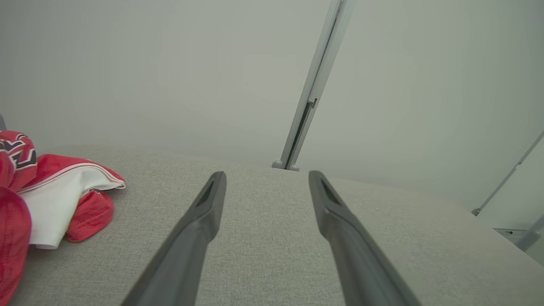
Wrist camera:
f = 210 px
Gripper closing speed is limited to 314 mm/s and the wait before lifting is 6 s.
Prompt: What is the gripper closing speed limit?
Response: 314 mm/s

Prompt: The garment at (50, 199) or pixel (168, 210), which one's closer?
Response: garment at (50, 199)

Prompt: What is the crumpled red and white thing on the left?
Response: A piece of fabric, likely clothing

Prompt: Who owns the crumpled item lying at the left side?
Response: The photo doesn't show who owns it, so I can't tell.

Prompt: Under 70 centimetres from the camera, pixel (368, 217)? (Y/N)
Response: Y.

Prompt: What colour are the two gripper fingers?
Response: Dark grey

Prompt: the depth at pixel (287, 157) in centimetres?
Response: 83.4

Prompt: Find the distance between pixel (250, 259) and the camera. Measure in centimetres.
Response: 25.1

